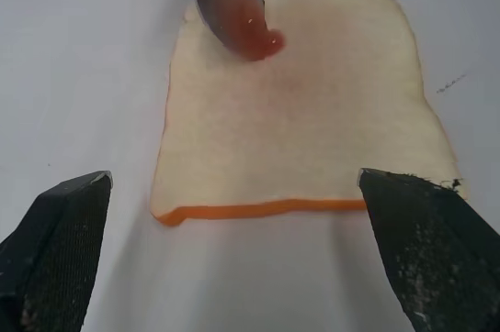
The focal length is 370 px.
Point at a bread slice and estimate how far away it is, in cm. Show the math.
Position in the image: (272, 136)
Endpoints: (167, 100), (420, 78)
Size in the image = √((420 − 167)² + (100 − 78)²) = 254 px
Physical size ≈ 10.5 cm
Distance = focal length × physical size / size in the image = 370 × 10.5 / 254 = 15.3 cm
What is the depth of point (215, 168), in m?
0.143
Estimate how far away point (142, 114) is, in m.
0.178
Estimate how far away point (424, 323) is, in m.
0.073
